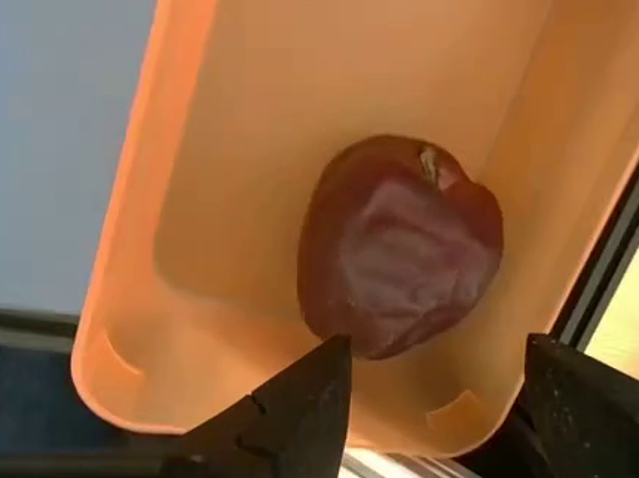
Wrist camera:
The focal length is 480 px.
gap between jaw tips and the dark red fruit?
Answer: My estimate: 0.046 meters.
